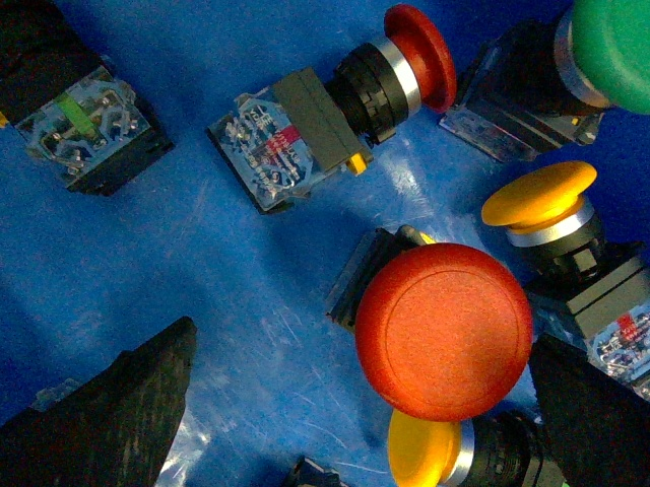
[request] What vertical direction in the picture is the red cap located at <443, 332> from the yellow cap located at <423, 446>, up or down?
[reply] up
[request] Would the yellow cap located at <423, 446> need to move right or left in this photo to end up aligned with the gripper?
[reply] left
[request] If the red cap located at <443, 332> were moved to the right, would it end up farther from the gripper? True or false?
[reply] true
